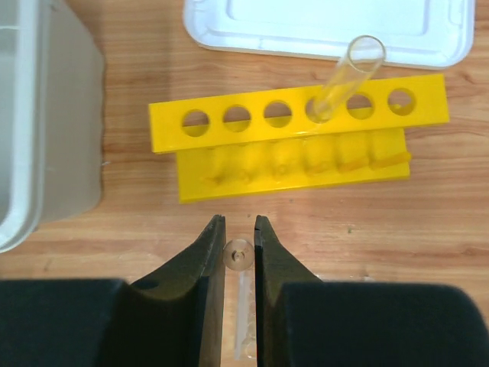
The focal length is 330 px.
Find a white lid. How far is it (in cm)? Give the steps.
Position in the image: (306, 28)
Endpoints: (189, 34), (473, 34)
Size in the image = 473 - 189 = 284 px
Real size ≈ 28.9 cm
Depth = focal length × real size / size in the image = 330 × 28.9 / 284 = 33.6 cm
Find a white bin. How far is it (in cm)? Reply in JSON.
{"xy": [23, 49], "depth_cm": 20.0}
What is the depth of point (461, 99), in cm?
34.2
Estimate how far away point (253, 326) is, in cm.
32.7
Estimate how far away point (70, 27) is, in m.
0.26
